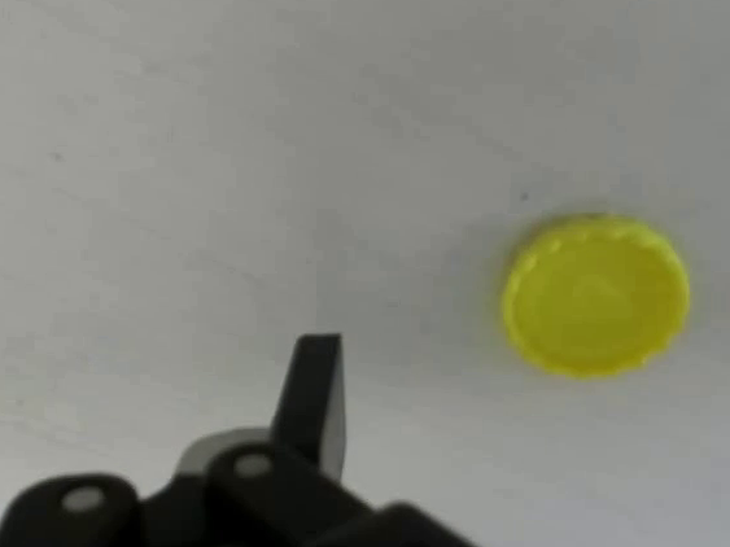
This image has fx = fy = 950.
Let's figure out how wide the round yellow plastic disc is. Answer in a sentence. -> The breadth of the round yellow plastic disc is about 1.3 inches.
